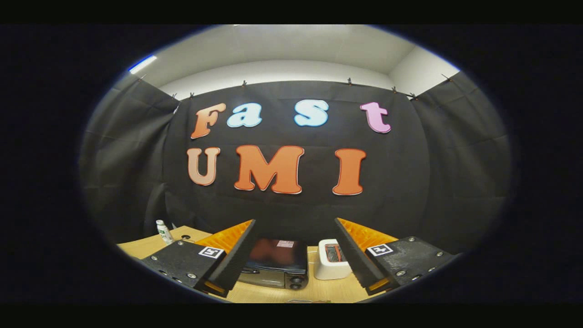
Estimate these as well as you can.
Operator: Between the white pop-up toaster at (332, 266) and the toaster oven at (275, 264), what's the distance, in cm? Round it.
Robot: 18 cm
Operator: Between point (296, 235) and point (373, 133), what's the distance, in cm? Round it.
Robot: 77 cm
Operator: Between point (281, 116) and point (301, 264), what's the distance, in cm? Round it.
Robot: 80 cm
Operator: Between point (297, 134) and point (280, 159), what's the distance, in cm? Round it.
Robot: 18 cm
